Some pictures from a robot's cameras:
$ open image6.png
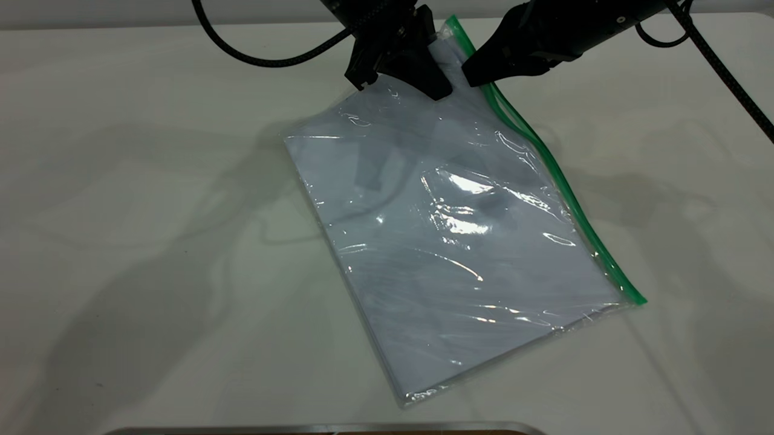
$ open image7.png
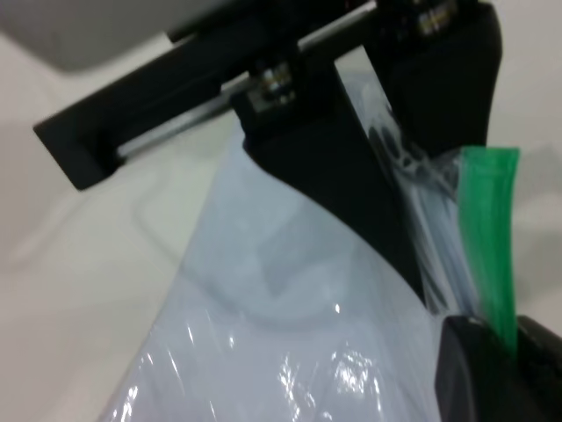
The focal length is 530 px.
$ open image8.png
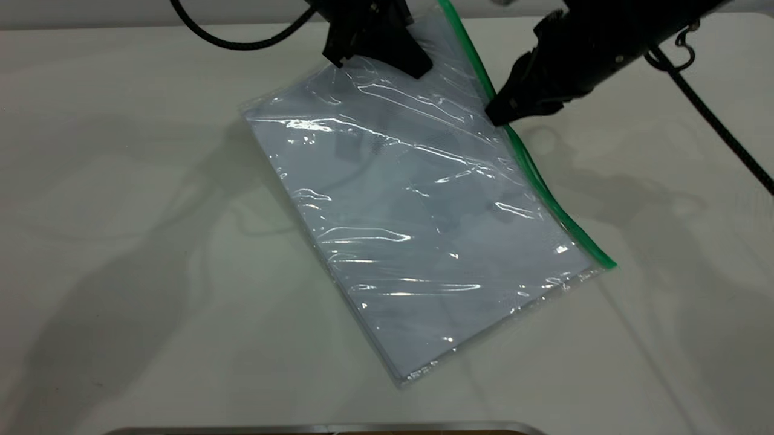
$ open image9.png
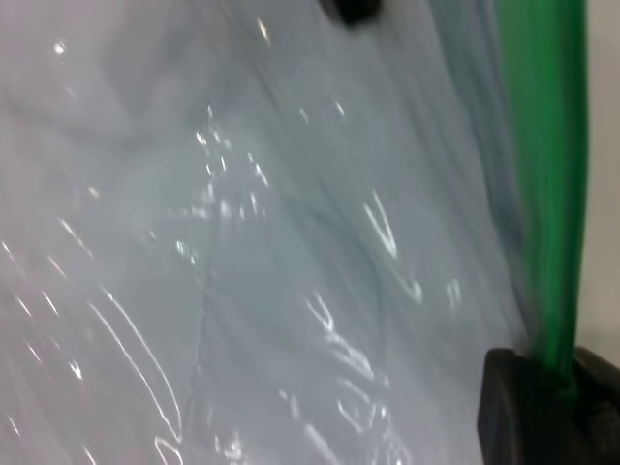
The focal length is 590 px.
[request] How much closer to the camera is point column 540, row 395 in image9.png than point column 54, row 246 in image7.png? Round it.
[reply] 9 inches
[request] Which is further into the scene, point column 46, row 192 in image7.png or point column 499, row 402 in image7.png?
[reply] Point column 46, row 192 in image7.png
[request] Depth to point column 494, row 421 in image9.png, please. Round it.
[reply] 5 inches
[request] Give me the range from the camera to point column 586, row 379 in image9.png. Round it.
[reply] 4 inches
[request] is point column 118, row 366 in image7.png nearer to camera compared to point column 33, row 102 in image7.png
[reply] Yes
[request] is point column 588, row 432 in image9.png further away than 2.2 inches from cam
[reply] Yes
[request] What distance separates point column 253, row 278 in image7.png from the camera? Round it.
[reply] 11 inches
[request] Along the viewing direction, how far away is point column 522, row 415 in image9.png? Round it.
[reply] 4 inches
